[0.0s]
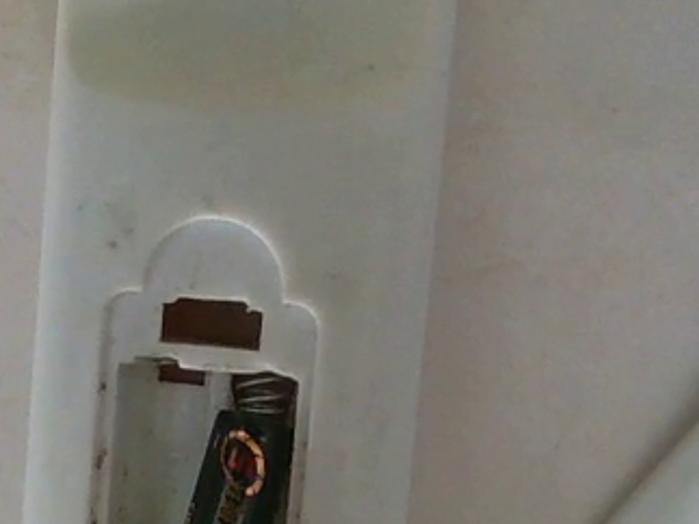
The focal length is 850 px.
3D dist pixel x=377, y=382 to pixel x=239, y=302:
1.8 centimeters
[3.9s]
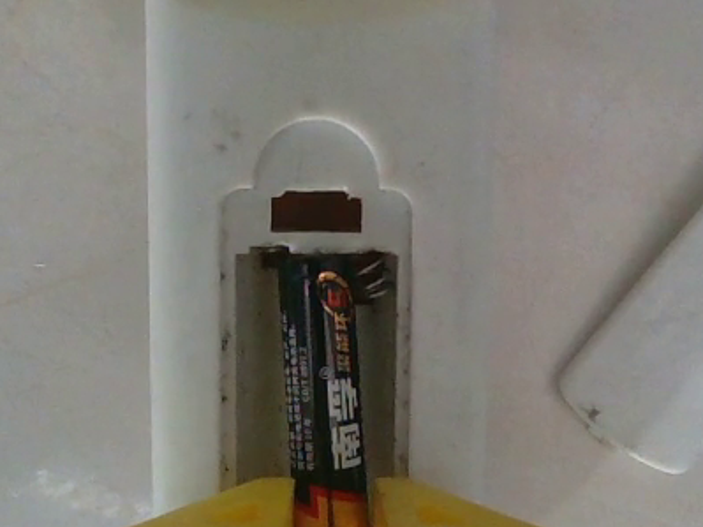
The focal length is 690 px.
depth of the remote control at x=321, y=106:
9.0 centimeters
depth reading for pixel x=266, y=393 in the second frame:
9.6 centimeters
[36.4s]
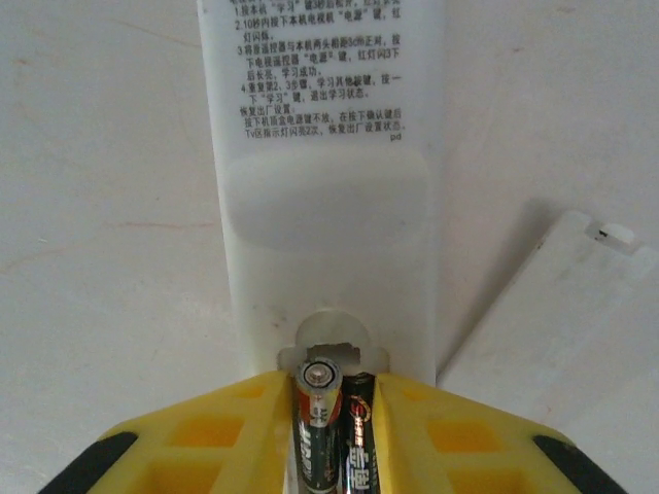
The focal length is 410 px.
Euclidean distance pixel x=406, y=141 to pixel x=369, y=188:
1.2 centimeters
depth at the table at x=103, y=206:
10.6 centimeters
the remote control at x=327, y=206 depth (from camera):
8.2 centimeters
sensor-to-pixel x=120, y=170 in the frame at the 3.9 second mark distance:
10.9 centimeters
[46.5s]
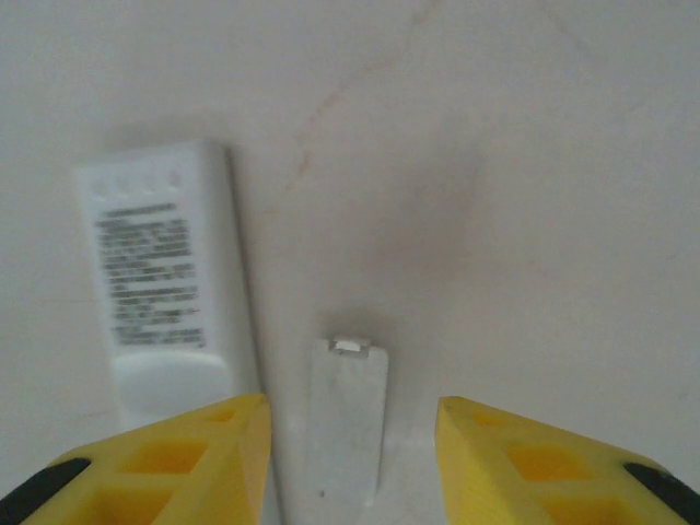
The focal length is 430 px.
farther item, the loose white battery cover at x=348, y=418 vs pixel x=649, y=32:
the loose white battery cover at x=348, y=418
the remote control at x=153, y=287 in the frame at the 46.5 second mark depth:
13.0 centimeters
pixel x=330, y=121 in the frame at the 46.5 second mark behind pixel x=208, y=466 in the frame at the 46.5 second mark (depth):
6.7 centimeters
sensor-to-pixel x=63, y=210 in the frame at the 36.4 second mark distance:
10.7 centimeters
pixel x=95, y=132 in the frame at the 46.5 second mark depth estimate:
14.6 centimeters
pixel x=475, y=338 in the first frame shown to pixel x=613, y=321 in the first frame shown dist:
1.7 centimeters
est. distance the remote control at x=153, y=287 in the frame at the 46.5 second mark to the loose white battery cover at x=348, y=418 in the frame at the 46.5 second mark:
7.4 centimeters
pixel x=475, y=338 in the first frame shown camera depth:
11.4 centimeters
